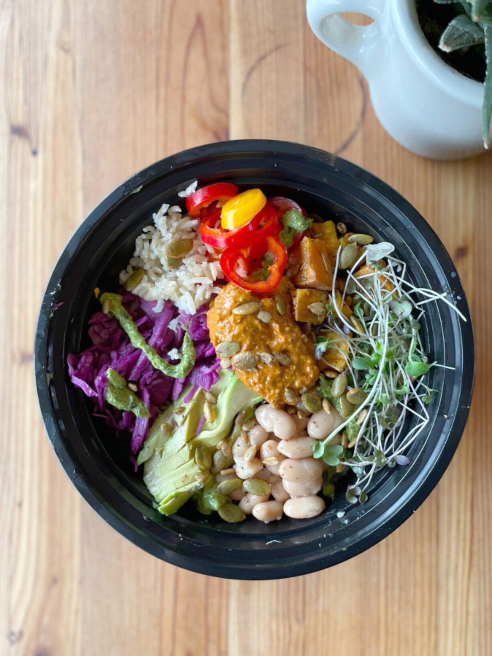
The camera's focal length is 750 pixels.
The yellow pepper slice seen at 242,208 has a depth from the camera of 32 cm.
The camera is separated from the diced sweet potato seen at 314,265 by 32 cm.
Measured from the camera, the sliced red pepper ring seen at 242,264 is 33 cm away.
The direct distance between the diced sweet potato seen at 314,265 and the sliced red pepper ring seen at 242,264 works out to 3 cm.
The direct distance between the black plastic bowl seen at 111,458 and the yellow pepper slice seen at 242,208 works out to 13 cm.
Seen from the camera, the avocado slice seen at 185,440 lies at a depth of 34 cm.
